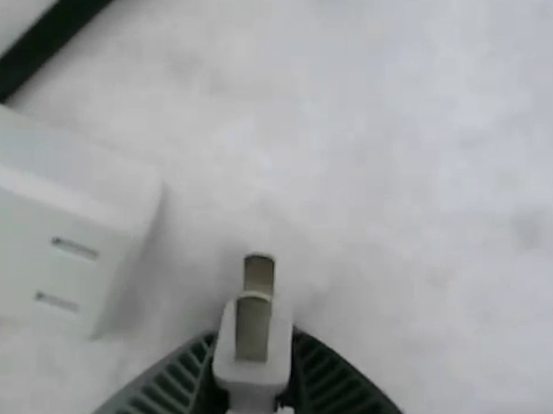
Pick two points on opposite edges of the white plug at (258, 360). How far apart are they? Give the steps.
Physical span: about 1.6 cm
Edges: (216, 352), (290, 367)
Span in the image = sqrt((290 - 216)^2 + (367 - 352)^2) = 76 px
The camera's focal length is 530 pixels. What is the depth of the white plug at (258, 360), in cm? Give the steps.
Distance = focal length * physical span / span in the image = 530 * 1.6 / 76 = 11.2 cm
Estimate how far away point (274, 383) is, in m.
0.107
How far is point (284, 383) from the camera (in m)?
0.108
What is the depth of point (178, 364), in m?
0.108
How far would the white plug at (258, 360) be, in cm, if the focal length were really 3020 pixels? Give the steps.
Distance = focal length * physical span / span in the image = 3020 * 1.6 / 76 = 63.6 cm
